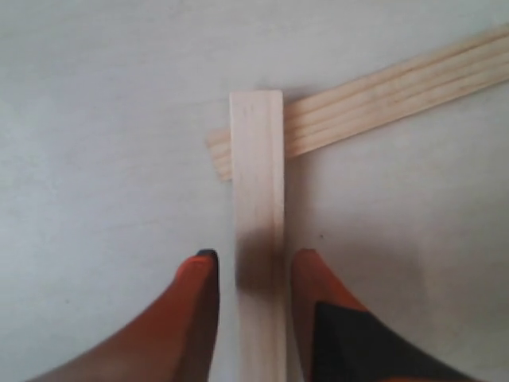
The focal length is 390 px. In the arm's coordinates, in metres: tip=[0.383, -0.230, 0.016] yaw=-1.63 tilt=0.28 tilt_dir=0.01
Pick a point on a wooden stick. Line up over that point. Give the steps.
Wooden stick: pixel (437, 77)
Going straight down, the gripper lands at: (258, 270)
Error right in the image ≈ 0.061 m
Error up in the image ≈ 0.064 m
Image right, in the arm's axes = (cos(yaw), sin(yaw)) = (cos(-1.63), sin(-1.63)) = (-0.059, -0.998)
Image up, in the arm's axes = (-sin(yaw), cos(yaw)) = (0.998, -0.059)
Move = error right * image right + error up * image up = 0.061 * (-0.059, -0.998) + 0.064 * (0.998, -0.059) = (0.060, -0.065) m
Target = tip + move = (0.383, -0.230) + (0.060, -0.065) = (0.443, -0.295) m
Length of the move = sqrt(0.060^2 + (-0.065)^2) = 0.088 m
Lined up before moving (within 0.02 m)? 0.088 >= 0.02, so no
